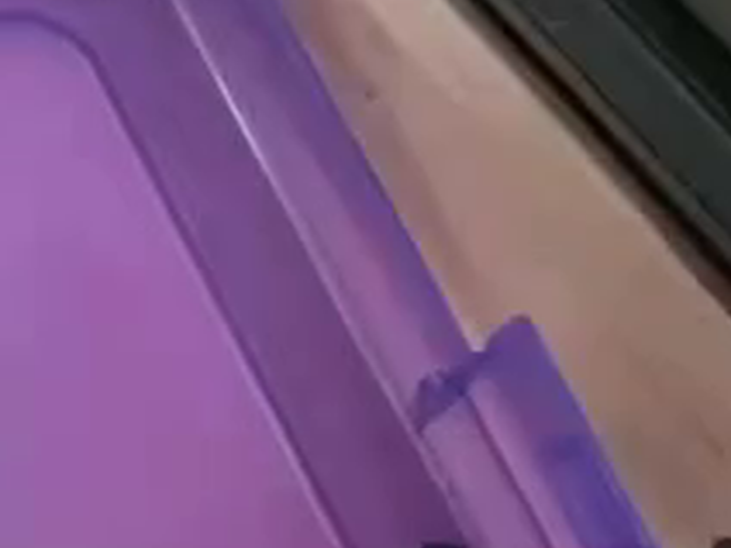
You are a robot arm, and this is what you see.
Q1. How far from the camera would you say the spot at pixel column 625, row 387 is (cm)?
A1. 12.4 centimetres

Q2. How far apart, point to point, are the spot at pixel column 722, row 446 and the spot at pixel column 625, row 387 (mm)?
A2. 13 millimetres

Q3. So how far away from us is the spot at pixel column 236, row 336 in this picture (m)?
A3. 0.139 metres

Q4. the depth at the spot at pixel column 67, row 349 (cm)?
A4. 14.0 centimetres

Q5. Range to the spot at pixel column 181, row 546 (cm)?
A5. 13.3 centimetres

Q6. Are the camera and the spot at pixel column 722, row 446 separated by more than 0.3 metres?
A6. nope

